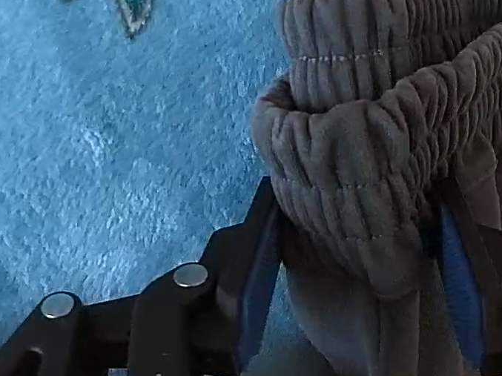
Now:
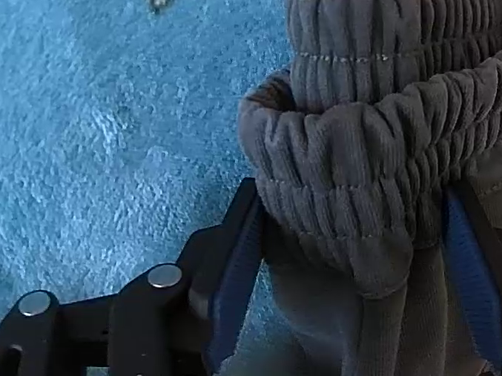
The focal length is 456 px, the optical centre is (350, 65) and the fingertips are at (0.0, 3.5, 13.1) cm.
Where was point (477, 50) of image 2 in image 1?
[452, 45]
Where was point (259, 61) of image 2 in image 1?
[230, 76]
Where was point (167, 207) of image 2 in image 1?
[155, 214]
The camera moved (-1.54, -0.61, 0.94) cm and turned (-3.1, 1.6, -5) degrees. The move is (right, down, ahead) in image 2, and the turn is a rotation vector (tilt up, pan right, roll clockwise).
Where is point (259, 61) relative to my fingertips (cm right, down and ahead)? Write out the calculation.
In image 1: (230, 76)
Lens distortion: small
Corrected for the turn = (230, 76) rotated by (3.1, -1.6, 5) degrees = (217, 40)
Shift in x = 217 - 259 = -42 px
Pixels from centre = 217 - 350 = -133 px
Depth = (focal length * move right - pixels from centre * move ahead) / shift = (456 * (-1.54) - (-133) * 0.94) / (-42) = (-702.24 - (-125.02)) / (-42) = -577.22 / (-42) = 13.7 cm
Right of the camera = (x - centre x) * depth / focal length = (259 - 350) * 13.7 / 456 = -2.7 cm
Down from the camera = (y - centre y) * depth / focal length = (61 - 65) * 13.7 / 456 = -0.1 cm
Offset = (right, down, depth) - fingertips = (-2.7, -0.1, 13.7) - (0.0, 3.5, 13.1) = (-2.7, -3.6, 0.6) cm
If I closed now, would that point be between the fingertips? no
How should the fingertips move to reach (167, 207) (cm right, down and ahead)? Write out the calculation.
In image 1: (155, 214)
Lens distortion: significant, but it mostly cancels in the depth
Corrected for the turn = (155, 214) rotated by (3.1, -1.6, 5) degrees = (132, 171)
Shift in y = 171 - 207 = -36 px
Pixels from centre = 171 - 65 = 106 px
Depth = (focal length * move down - pixels from centre * move ahead) / shift = (456 * (-0.61) - 106 * 0.94) / (-36) = (-278.16 - 99.64) / (-36) = -377.8 / (-36) = 10.5 cm
Right of the camera ≈ -4.6 cm
Down from the camera ≈ 3.6 cm
Offset = (right, down, depth) - fingertips = (-4.6, 3.6, 10.5) - (0.0, 3.5, 13.1) = (-4.6, 0.1, -2.6) cm
If I closed now, would that point be between the fingertips? maybe
